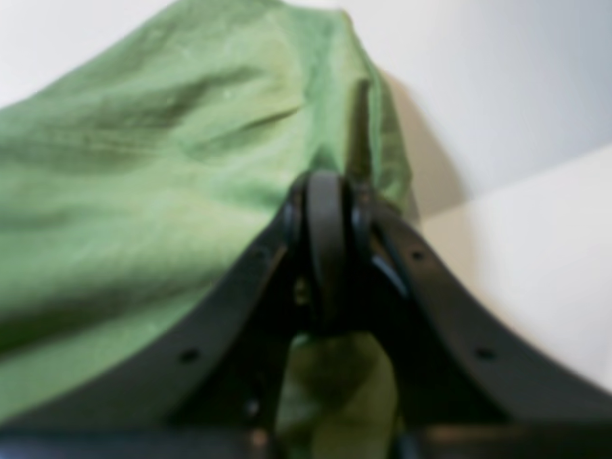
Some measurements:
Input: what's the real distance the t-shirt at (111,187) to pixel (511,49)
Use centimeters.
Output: Around 19.8cm.
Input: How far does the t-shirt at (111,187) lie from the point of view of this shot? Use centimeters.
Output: Around 14.8cm.
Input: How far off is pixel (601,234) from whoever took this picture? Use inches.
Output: Around 5.8in.
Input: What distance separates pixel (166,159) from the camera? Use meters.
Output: Around 0.152m.
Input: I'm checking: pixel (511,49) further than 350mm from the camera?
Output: No.
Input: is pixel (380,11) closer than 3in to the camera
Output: No.
